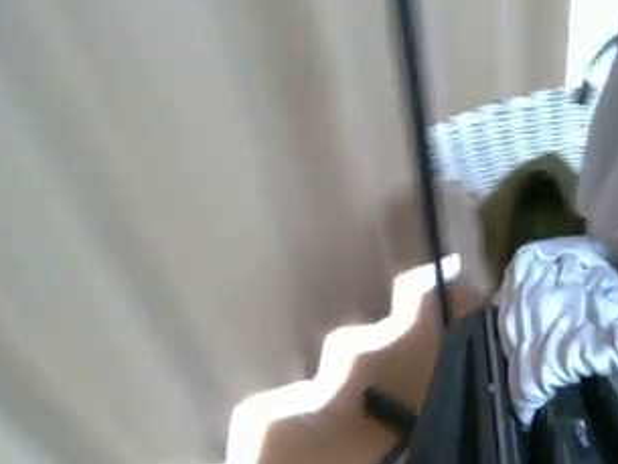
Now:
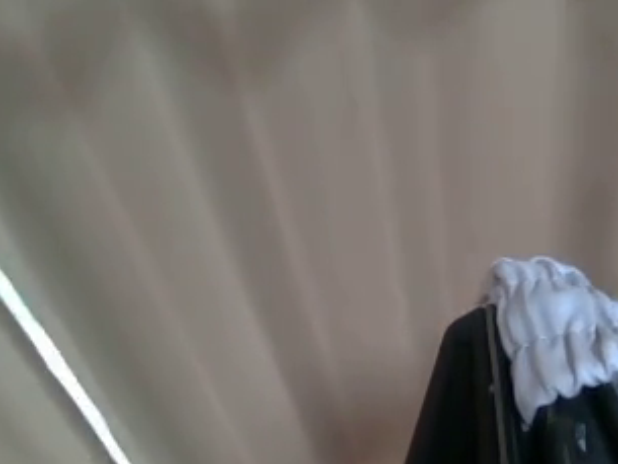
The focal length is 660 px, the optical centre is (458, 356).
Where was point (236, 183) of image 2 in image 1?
out of view
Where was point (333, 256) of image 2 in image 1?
out of view
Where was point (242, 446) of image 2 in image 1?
out of view
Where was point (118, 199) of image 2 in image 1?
out of view
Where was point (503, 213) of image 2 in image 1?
[176, 97]
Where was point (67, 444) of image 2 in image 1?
out of view
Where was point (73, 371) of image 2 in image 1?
out of view
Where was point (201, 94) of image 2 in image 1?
out of view
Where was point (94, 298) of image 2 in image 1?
out of view
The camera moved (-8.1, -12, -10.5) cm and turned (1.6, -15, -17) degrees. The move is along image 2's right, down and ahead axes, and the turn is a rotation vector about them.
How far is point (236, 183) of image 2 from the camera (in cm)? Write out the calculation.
Same point in image 1: out of view, so can't triangulate
Estimated depth ≈ 66.2 cm
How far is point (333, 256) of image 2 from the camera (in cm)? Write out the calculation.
Same point in image 1: out of view, so can't triangulate
Estimated depth ≈ 78.0 cm
